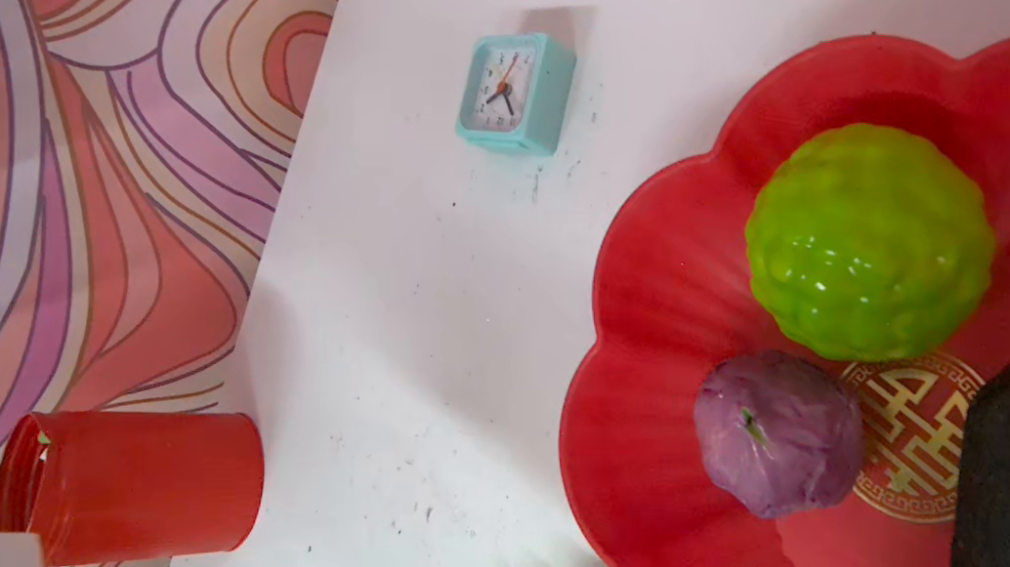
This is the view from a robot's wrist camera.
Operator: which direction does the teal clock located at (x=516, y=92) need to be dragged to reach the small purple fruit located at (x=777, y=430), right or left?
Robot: Right.
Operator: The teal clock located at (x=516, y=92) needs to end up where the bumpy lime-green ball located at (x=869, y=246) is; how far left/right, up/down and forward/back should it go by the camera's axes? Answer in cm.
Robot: 12.1 centimeters to the right, 8.9 centimeters down and 18.4 centimeters back.
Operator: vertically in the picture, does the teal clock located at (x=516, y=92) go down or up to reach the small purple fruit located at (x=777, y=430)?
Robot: Down.
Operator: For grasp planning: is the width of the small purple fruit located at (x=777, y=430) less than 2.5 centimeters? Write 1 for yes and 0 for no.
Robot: 0
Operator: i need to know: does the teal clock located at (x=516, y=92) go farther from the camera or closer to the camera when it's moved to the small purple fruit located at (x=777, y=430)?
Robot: Closer.
